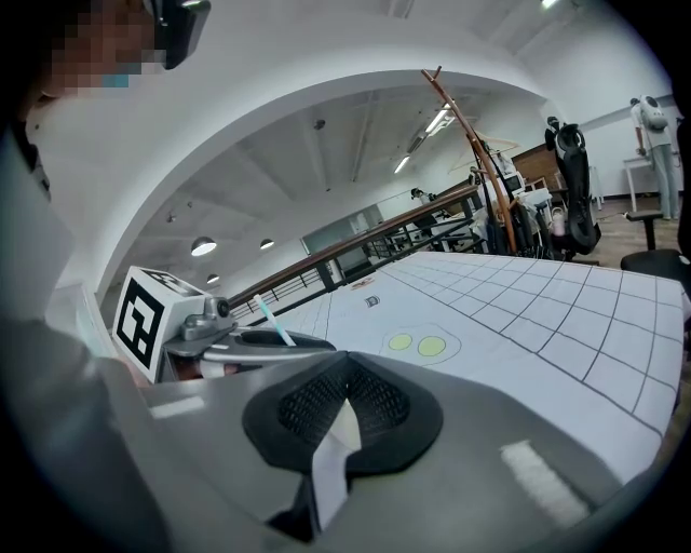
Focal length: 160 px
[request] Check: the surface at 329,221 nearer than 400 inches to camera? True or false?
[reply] true
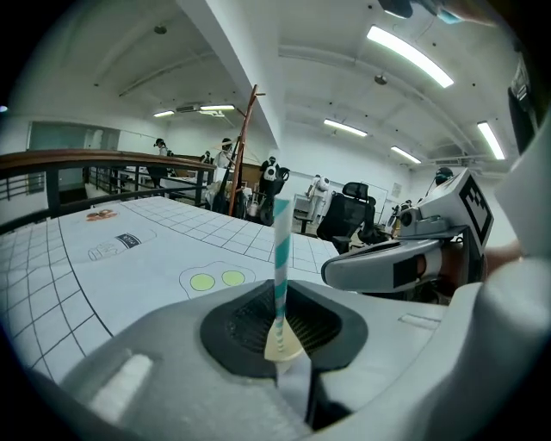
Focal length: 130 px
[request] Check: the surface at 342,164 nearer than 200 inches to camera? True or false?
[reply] true
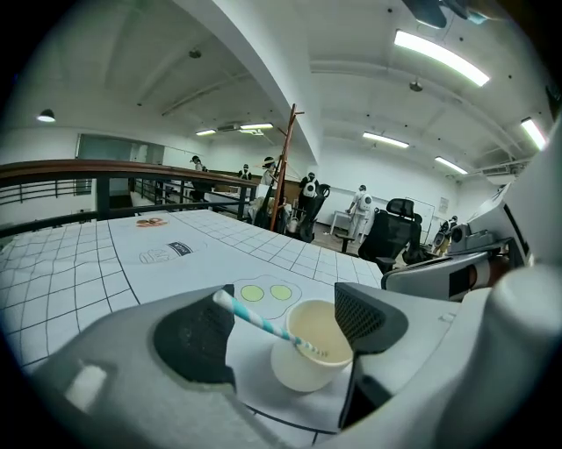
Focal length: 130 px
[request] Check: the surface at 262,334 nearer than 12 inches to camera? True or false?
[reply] true
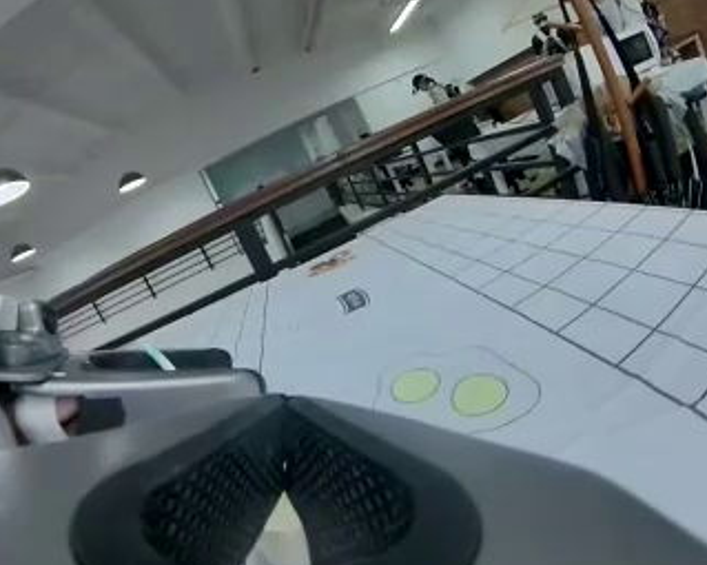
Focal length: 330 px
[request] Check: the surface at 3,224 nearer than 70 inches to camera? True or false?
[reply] false
